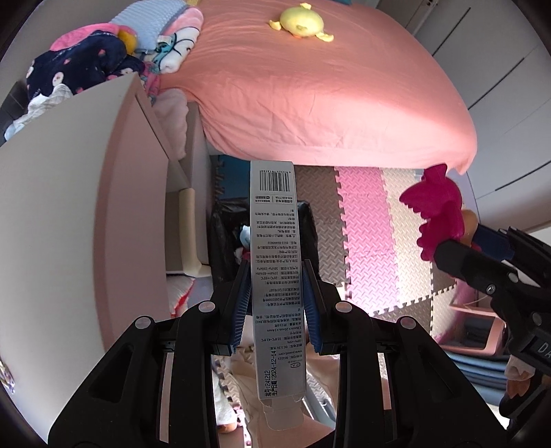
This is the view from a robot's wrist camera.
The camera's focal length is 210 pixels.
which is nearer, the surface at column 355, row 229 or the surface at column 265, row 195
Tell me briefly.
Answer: It's the surface at column 265, row 195.
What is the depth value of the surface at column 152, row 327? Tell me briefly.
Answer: About 6.2 cm from the camera.
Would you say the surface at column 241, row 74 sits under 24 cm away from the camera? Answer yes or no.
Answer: no
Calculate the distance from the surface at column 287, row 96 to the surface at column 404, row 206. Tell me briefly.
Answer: Approximately 88.2 cm.
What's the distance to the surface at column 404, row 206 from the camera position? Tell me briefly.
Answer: It's roughly 103.6 cm from the lens.
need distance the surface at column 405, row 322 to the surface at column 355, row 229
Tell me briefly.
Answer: Straight line: 94.0 cm.
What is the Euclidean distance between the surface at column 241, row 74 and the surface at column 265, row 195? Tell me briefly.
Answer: About 58.2 cm.
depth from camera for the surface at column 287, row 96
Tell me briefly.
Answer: 56.5 cm.
